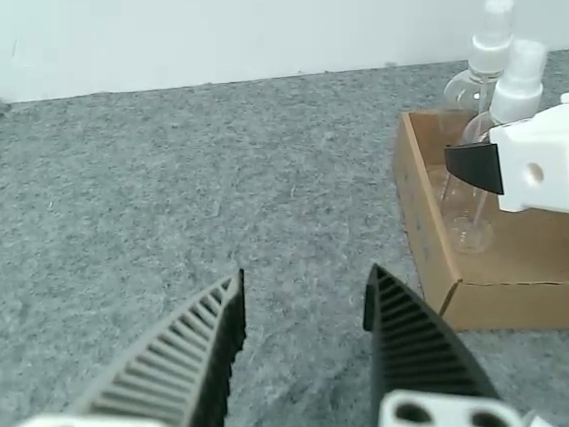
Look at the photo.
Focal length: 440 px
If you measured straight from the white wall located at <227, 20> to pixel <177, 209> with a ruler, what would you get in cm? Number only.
24.2
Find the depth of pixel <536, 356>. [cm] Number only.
26.6
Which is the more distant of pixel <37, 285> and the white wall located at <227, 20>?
white wall located at <227, 20>
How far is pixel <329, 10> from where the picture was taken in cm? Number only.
49.4
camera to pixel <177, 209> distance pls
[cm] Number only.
36.9
